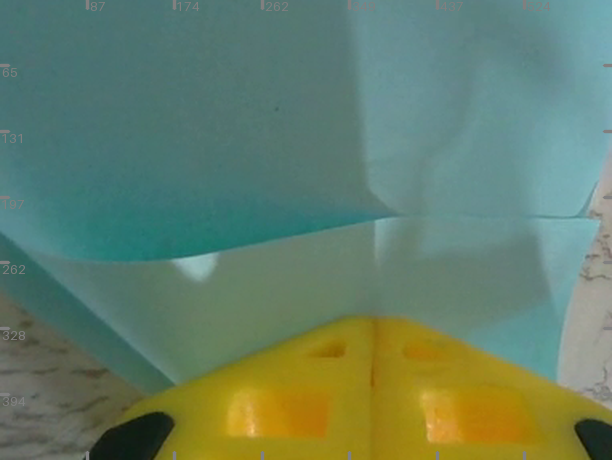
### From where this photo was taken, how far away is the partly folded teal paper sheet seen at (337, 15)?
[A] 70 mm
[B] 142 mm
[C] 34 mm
A

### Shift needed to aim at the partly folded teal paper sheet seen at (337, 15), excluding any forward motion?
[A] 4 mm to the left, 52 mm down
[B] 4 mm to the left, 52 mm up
B

